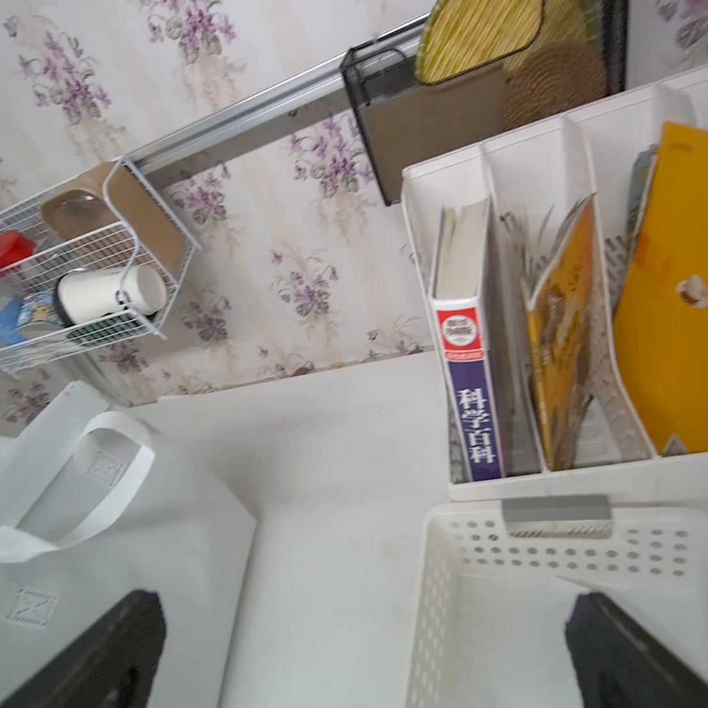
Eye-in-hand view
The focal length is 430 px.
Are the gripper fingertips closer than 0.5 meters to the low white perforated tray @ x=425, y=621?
Yes.
